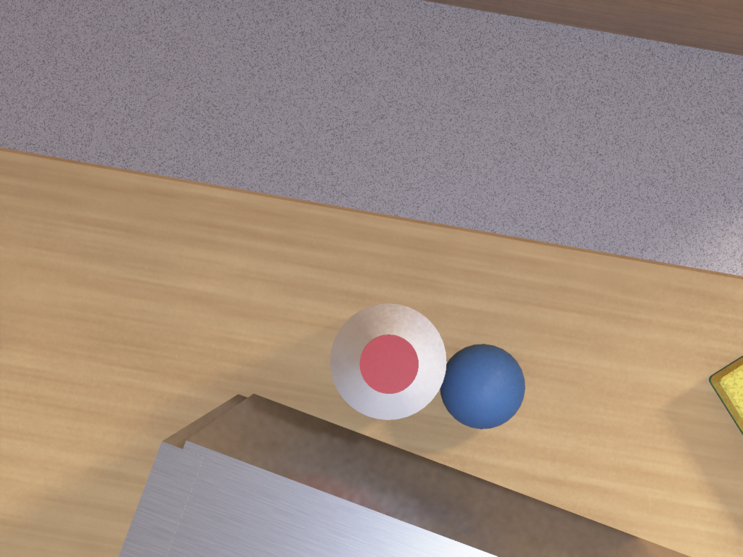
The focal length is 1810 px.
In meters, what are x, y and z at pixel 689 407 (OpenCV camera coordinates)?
(0.190, 0.077, 1.078)

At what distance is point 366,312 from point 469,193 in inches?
35.97

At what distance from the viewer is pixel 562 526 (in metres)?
0.946

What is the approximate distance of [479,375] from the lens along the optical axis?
103.0 cm

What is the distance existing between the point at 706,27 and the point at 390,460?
36.19 inches

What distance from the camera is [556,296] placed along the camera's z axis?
107.9cm

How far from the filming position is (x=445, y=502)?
32.58 inches

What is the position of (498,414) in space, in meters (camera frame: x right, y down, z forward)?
(0.073, 0.078, 1.036)

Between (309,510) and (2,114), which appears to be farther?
(2,114)

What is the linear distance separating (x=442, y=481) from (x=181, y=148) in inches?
38.65

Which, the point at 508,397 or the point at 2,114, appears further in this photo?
the point at 2,114

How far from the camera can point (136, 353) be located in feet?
3.539

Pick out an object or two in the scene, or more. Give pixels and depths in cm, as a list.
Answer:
- bottle (388, 361): 91.6 cm

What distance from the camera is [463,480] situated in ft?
3.304

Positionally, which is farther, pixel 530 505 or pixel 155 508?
pixel 530 505

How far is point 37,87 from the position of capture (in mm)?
1865

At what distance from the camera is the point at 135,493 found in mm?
1077

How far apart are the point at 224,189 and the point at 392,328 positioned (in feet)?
0.614
